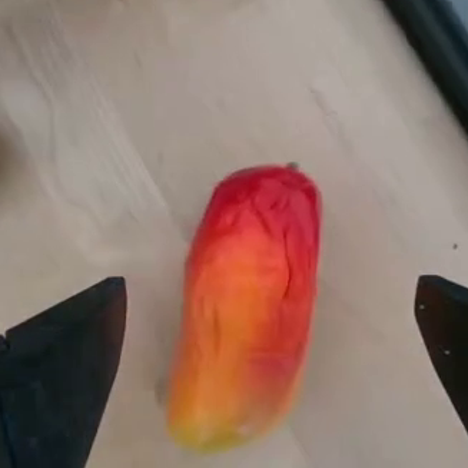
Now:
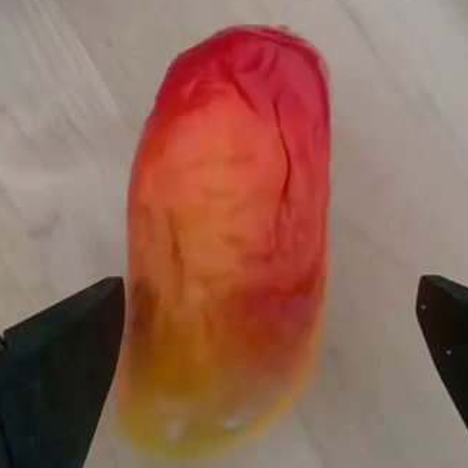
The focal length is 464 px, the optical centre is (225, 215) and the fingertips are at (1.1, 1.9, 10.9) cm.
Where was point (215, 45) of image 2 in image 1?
[245, 183]
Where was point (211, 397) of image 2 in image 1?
[230, 415]
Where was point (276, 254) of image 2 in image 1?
[278, 333]
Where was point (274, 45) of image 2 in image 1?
[285, 188]
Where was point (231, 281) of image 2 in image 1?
[249, 349]
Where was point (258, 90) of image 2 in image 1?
[274, 224]
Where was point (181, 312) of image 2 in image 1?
[216, 365]
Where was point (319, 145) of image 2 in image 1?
[311, 261]
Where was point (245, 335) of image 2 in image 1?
[254, 381]
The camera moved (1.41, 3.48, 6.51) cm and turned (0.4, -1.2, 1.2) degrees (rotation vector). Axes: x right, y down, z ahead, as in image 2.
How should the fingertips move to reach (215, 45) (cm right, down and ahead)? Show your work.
In image 1: (245, 183)
Lens distortion: small
With the camera's turn undone = (245, 183) rotated by (-0.4, 1.2, -1.2) degrees = (254, 186)
Shift in y = 186 - 45 = 141 px
Pixels from centre = 186 - 215 = -29 px
Depth = (focal length * move down - pixels from centre * move ahead) / shift = (464 * 3.48 - (-29) * 6.51) / 141 = (1614.72 - (-188.79)) / 141 = 1803.51 / 141 = 12.8 cm
Right of the camera = (x - centre x) * depth / focal length = (215 - 225) * 12.8 / 464 = -0.3 cm
Down from the camera = (y - centre y) * depth / focal length = (45 - 215) * 12.8 / 464 = -4.7 cm
From the fingertips = (right, down, depth) - fingertips = (-0.3, -4.7, 12.8) - (1.1, 1.9, 10.9) = (-1.4, -6.6, 1.9) cm
Between the fingers? no
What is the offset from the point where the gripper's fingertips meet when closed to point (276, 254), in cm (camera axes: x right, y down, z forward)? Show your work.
In image 1: (278, 333)
Lens distortion: small
With the camera's turn undone = (278, 333) rotated by (-0.4, 1.2, -1.2) degrees = (290, 336)
Shift in y = 336 - 254 = 82 px
Pixels from centre = 336 - 215 = 121 px
Depth = (focal length * move down - pixels from centre * move ahead) / shift = (464 * 3.48 - 121 * 6.51) / 82 = (1614.72 - 787.71) / 82 = 827.01 / 82 = 10.1 cm
Right of the camera = (x - centre x) * depth / focal length = (276 - 225) * 10.1 / 464 = 1.1 cm
Down from the camera = (y - centre y) * depth / focal length = (254 - 215) * 10.1 / 464 = 0.8 cm
From the fingertips = (right, down, depth) - fingertips = (1.1, 0.8, 10.1) - (1.1, 1.9, 10.9) = (0.0, -1.1, -0.8) cm
Between the fingers? maybe
